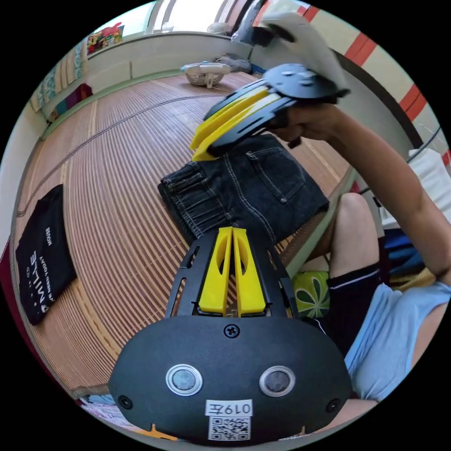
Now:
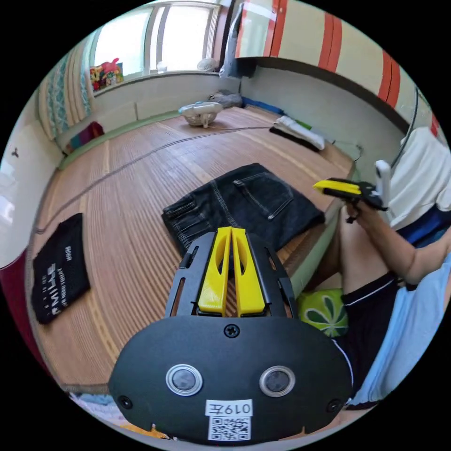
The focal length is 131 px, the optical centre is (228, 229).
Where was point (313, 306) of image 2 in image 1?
[303, 286]
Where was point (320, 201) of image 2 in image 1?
[325, 186]
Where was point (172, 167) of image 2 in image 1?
[171, 126]
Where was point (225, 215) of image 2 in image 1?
[236, 192]
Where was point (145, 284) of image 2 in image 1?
[141, 269]
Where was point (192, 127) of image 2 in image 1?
[194, 86]
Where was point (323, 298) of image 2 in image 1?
[312, 279]
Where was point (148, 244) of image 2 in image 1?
[142, 219]
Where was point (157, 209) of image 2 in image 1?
[153, 177]
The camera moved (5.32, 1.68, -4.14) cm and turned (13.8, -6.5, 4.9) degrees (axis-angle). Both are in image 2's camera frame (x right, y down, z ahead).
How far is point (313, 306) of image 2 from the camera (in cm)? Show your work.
Same point in image 1: (303, 286)
Lens distortion: too large to triangulate
Estimated depth ~ 38.1 cm
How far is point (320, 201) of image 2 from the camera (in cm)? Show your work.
Same point in image 1: (325, 186)
Lens distortion: too large to triangulate
Estimated depth ~ 46.0 cm
